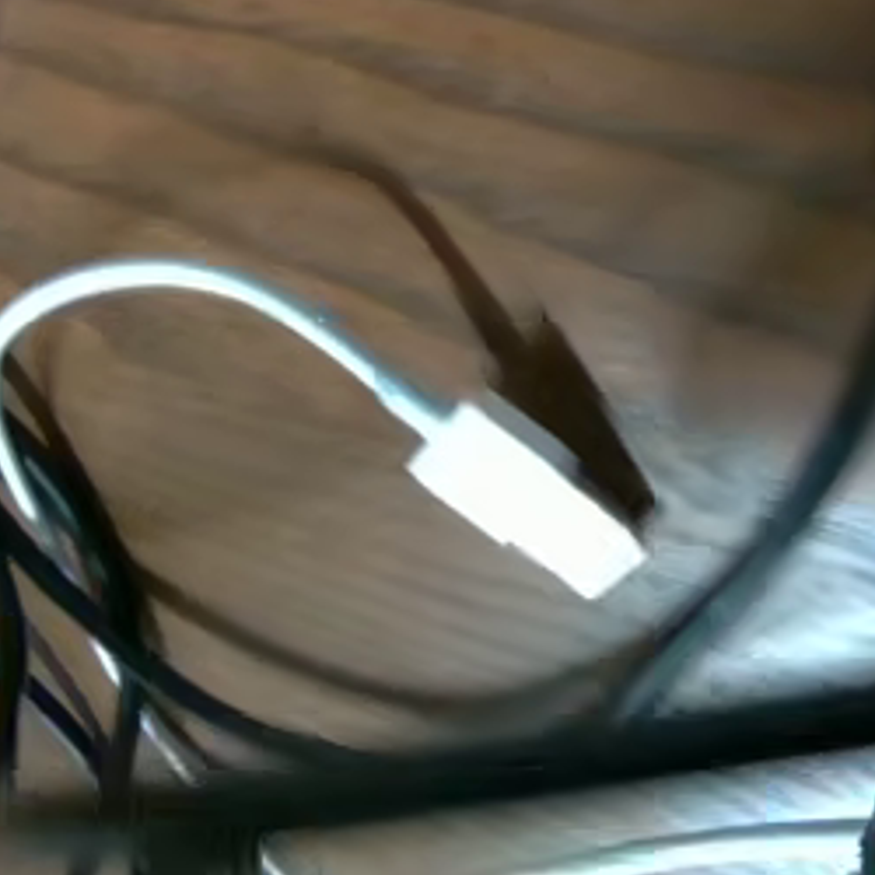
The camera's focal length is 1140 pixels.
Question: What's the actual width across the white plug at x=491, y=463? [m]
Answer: 0.013 metres

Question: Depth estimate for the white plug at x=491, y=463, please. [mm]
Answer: 130 millimetres

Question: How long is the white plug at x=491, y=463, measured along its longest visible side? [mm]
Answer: 28 millimetres

